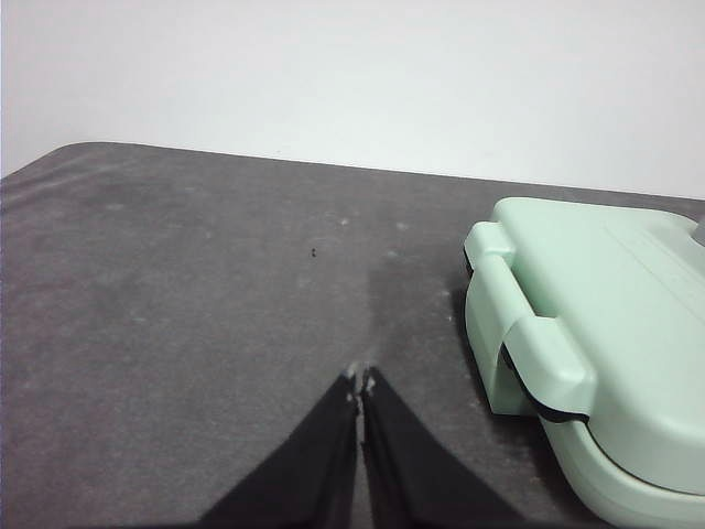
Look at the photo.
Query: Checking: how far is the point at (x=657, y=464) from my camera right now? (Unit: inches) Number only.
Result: 7.8
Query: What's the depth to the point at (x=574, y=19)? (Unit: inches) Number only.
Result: 24.7
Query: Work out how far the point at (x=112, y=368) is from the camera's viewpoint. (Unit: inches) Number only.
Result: 12.2
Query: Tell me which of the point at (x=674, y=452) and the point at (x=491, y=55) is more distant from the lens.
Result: point at (x=491, y=55)
